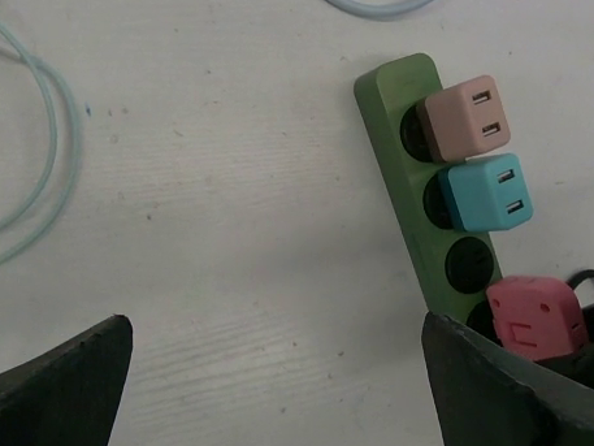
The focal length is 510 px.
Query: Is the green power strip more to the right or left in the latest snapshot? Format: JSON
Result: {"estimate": "right"}
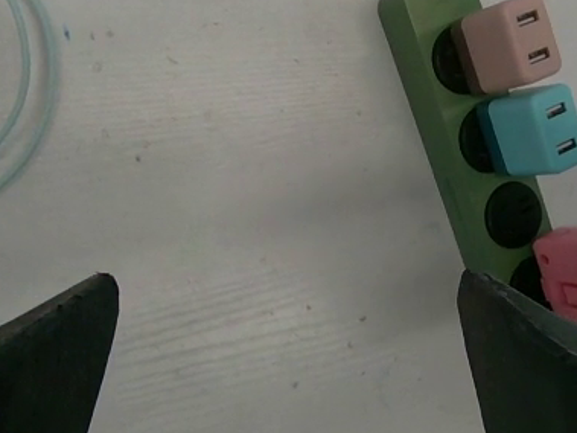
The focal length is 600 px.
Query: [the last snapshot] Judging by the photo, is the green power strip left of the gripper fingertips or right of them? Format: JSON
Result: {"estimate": "right"}
